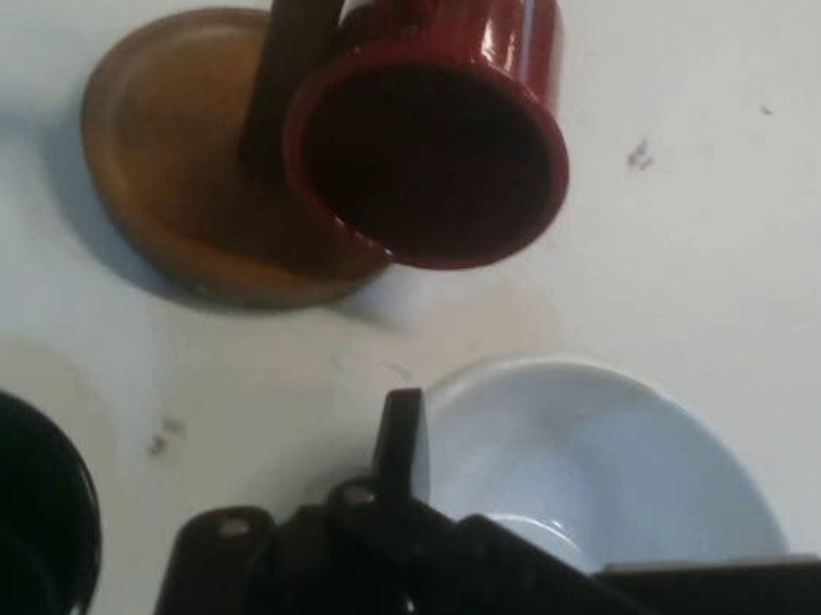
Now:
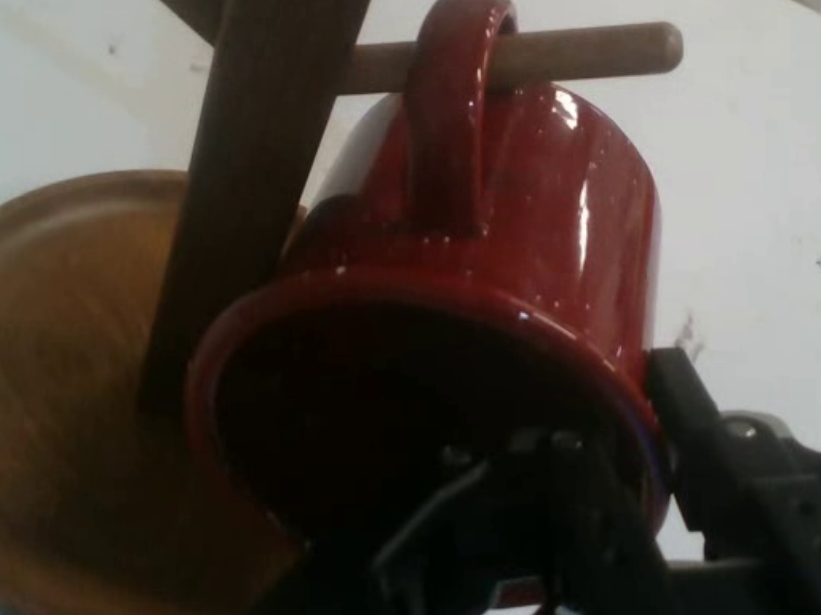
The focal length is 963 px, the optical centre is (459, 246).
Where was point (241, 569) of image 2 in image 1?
[304, 254]
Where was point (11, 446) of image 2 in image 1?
[160, 169]
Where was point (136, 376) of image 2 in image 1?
[237, 138]
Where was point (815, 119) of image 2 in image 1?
[785, 2]
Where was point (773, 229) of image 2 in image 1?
[730, 84]
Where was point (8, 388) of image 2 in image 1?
[157, 137]
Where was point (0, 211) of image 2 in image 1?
[147, 29]
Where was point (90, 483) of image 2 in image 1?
[209, 195]
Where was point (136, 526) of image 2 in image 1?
[238, 222]
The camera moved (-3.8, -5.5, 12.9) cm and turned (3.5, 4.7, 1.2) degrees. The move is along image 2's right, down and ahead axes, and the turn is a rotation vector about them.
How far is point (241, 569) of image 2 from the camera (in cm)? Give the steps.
Match in image 1: (304, 254)
Lens distortion: small
Without the rotation = (304, 254) rotated by (-3.5, -4.7, -1.2) degrees = (222, 318)
Parallax in y = 318 - 569 = -251 px
Pixels from centre = 318 - 246 = 72 px
Depth = (focal length * move down - pixels from centre * move ahead) / parallax = (963 * (-5.5) - 72 * 12.9) / (-251) = (-5296.5 - 928.8) / (-251) = -6225.3 / (-251) = 24.8 cm
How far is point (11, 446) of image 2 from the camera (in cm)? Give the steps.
Match in image 1: (160, 169)
Lens distortion: small
Without the rotation = (160, 169) rotated by (-3.5, -4.7, -1.2) degrees = (71, 234)
Parallax in y = 234 - 446 = -212 px
Pixels from centre = 234 - 246 = -12 px
Depth = (focal length * move down - pixels from centre * move ahead) / parallax = (963 * (-5.5) - (-12) * 12.9) / (-212) = (-5296.5 - (-154.8)) / (-212) = -5141.7 / (-212) = 24.3 cm
